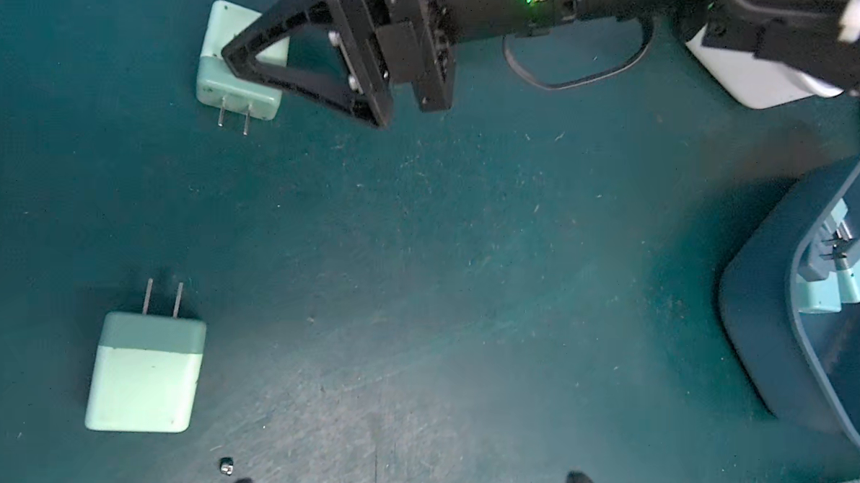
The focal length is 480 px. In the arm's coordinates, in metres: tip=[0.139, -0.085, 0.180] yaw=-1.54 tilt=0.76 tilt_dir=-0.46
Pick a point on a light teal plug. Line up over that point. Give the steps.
Light teal plug: at (147, 365)
Going straight down, the gripper lands at: (276, 359)
Gap right in the picture ≈ -0.058 m
Gap up in the picture ≈ 0.004 m
Picture right, in the arm's axes = (cos(yaw), sin(yaw)) = (cos(-1.54), sin(-1.54)) = (0.031, -1.000)
Picture up, in the arm's axes = (-sin(yaw), cos(yaw)) = (1.000, 0.031)
Move = gap right · picture right + gap up · picture up = -0.058 · (0.031, -1.000) + 0.004 · (1.000, 0.031) = (0.002, 0.058) m
Goal = tip + move = (0.139, -0.085) + (0.002, 0.058) = (0.141, -0.027) m
Distance to move = √(0.002² + 0.058²) = 0.058 m
Lined up to begin with (within 0.02 m)? 0.058 ≥ 0.02, so no
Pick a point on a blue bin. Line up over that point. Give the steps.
Blue bin: at (811, 365)
Going straight down, the gripper lands at: (276, 359)
Gap right in the picture ≈ 0.353 m
Gap up in the picture ≈ -0.018 m
Picture right, in the arm's axes = (cos(yaw), sin(yaw)) = (cos(-1.54), sin(-1.54)) = (0.031, -1.000)
Picture up, in the arm's axes = (-sin(yaw), cos(yaw)) = (1.000, 0.031)
Move = gap right · picture right + gap up · picture up = 0.353 · (0.031, -1.000) + (-0.018) · (1.000, 0.031) = (-0.007, -0.354) m
Goal = tip + move = (0.139, -0.085) + (-0.007, -0.354) = (0.132, -0.439) m
Distance to move = √((-0.007)² + (-0.354)²) = 0.354 m
Lined up to begin with (within 0.02 m)? 0.354 ≥ 0.02, so no
